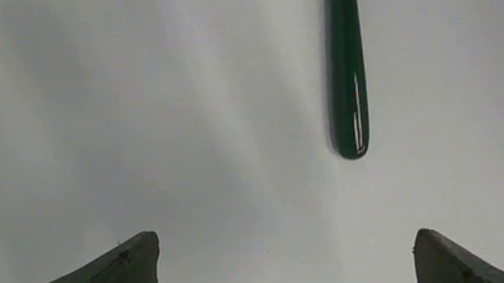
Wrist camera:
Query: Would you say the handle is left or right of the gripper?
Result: right
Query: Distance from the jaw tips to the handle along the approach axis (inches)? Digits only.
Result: 3.6
